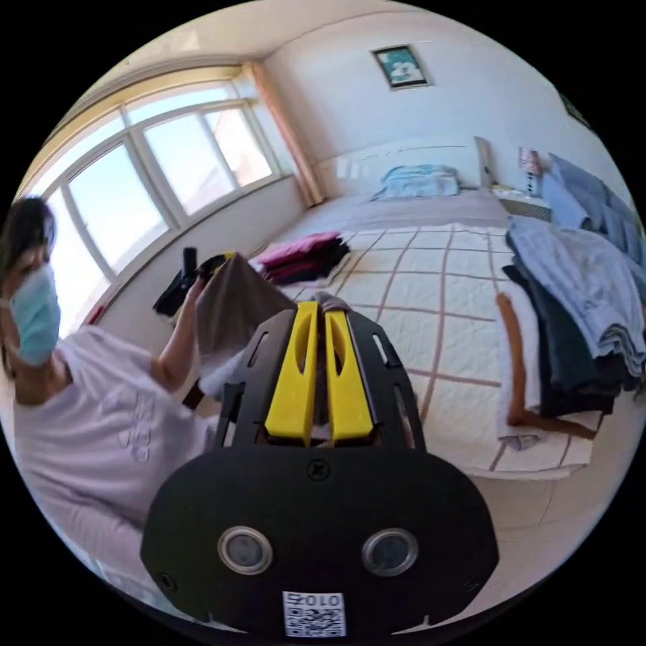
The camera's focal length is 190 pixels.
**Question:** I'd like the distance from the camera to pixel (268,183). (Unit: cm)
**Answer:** approx. 171 cm

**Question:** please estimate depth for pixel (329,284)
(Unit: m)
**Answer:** approx. 0.79 m

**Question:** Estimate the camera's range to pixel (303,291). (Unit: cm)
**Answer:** approx. 85 cm

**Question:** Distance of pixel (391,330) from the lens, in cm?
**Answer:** approx. 51 cm

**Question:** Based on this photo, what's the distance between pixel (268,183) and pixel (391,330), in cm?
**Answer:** approx. 218 cm

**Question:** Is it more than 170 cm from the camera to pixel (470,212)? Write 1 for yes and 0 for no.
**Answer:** 0

